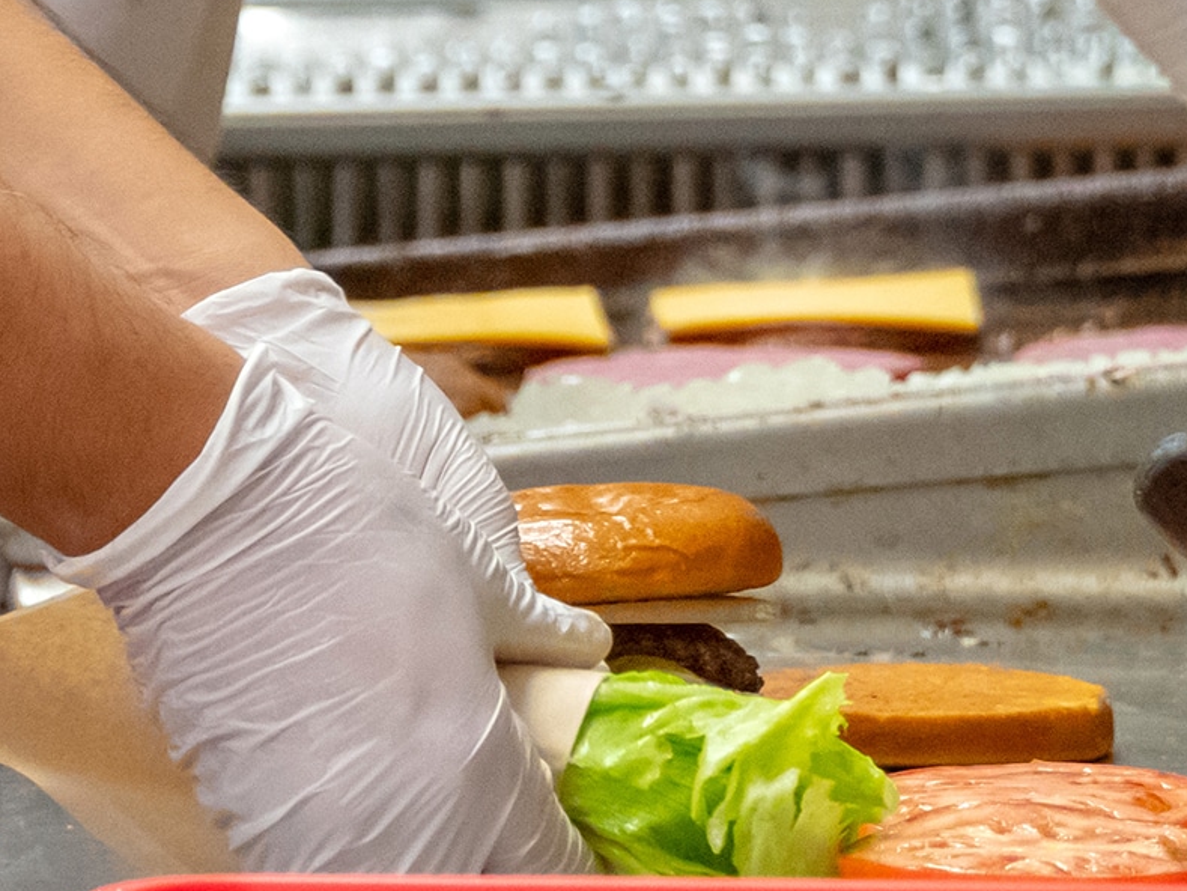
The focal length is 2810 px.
### The hamburger bun located at (x=963, y=714): how long (millimeters)? Leave out the unit.
120

### Which is nearest the camera out of the hamburger bun located at (x=963, y=714) and the parchment paper?
parchment paper

### how wide the white latex glove located at (x=324, y=658) is (millimeters)? Leave out the unit.
96

